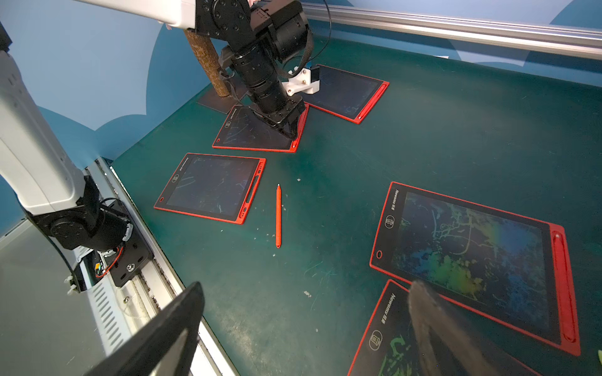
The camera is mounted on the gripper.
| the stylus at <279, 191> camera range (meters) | 0.42 |
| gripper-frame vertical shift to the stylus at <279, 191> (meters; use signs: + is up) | -0.12 |
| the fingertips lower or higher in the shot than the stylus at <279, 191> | lower |
